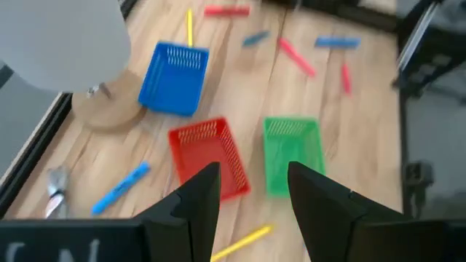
[request] Would a gripper moving from the blue marker at <136, 175> to the yellow marker at <251, 237> need to go rightward in the frame? Answer in JSON.
[reply] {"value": "yes"}
[request] Which sideways nudge to the yellow marker at <251, 237> is the risky one with the blue marker at <136, 175> nearby, left or right from the camera's view? Answer in JSON.
[reply] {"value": "left"}
[request] Sorting the blue marker at <136, 175> and the yellow marker at <251, 237> by pixel row counted from the top, smallest first, which ends up first in the list: the yellow marker at <251, 237> or the blue marker at <136, 175>? Answer in JSON.
[reply] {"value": "the blue marker"}
